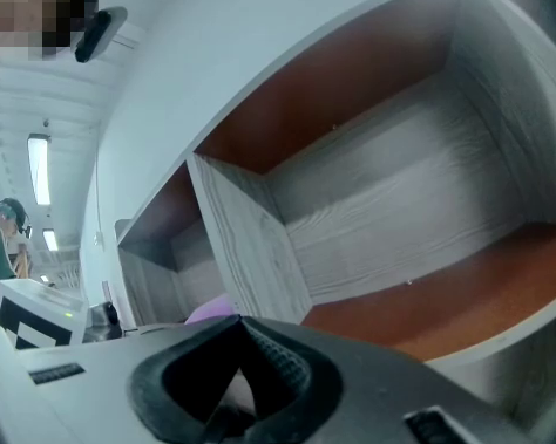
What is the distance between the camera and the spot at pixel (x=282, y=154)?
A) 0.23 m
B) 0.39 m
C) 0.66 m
A) 0.23 m
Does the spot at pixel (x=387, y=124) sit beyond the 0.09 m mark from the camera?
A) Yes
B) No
A) Yes
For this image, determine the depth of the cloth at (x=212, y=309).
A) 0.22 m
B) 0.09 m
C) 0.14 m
C) 0.14 m
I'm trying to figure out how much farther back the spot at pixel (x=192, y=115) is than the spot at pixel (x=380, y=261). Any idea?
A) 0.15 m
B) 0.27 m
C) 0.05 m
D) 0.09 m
A) 0.15 m
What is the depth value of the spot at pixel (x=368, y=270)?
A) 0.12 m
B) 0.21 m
B) 0.21 m
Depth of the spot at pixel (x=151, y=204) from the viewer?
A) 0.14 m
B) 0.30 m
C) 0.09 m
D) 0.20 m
D) 0.20 m
